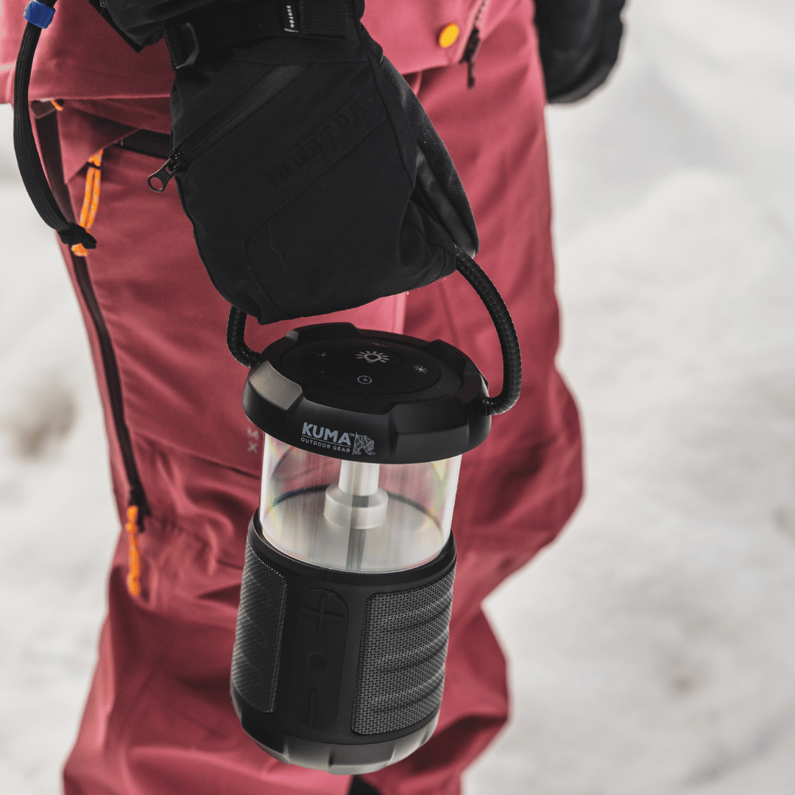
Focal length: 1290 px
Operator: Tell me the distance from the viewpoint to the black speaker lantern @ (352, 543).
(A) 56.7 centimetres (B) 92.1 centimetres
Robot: (A) 56.7 centimetres
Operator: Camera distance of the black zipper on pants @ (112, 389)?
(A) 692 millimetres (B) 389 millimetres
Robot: (A) 692 millimetres
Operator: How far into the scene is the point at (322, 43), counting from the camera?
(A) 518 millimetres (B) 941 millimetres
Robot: (A) 518 millimetres
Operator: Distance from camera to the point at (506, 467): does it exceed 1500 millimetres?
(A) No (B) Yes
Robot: (A) No
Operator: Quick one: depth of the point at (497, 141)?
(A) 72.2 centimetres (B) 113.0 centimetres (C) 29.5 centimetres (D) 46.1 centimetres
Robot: (A) 72.2 centimetres
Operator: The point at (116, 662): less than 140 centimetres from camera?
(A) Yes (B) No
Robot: (A) Yes
